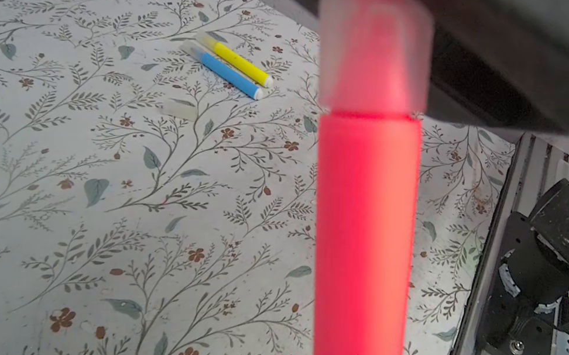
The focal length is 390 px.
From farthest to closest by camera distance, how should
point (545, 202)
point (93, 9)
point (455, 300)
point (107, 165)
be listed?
point (93, 9) → point (107, 165) → point (455, 300) → point (545, 202)

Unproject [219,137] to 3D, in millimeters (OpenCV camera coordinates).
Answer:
(-72, -42, 483)

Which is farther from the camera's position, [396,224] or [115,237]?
[115,237]

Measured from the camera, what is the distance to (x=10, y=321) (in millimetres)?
318

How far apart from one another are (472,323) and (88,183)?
391mm

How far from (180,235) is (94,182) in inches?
3.83

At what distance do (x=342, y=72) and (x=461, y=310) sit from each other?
1.257 ft

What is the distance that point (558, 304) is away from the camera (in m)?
0.376

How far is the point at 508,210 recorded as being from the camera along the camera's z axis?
47.4 centimetres

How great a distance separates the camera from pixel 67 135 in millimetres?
448

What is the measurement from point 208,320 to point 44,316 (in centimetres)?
11.4

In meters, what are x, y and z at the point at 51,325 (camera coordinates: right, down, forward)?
(-0.167, 0.103, 0.319)

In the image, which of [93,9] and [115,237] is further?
[93,9]

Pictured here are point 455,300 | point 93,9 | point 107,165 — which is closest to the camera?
point 455,300

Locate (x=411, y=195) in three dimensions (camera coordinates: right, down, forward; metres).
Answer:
(0.020, 0.003, 0.058)

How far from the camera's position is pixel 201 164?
450mm

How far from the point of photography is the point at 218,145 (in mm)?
473

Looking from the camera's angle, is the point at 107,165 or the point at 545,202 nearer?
the point at 545,202

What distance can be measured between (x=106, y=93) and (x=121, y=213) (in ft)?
0.557

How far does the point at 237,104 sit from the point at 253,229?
0.617 feet

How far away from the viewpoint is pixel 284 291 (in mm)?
359

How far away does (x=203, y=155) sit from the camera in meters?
0.457

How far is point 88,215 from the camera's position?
0.387 meters
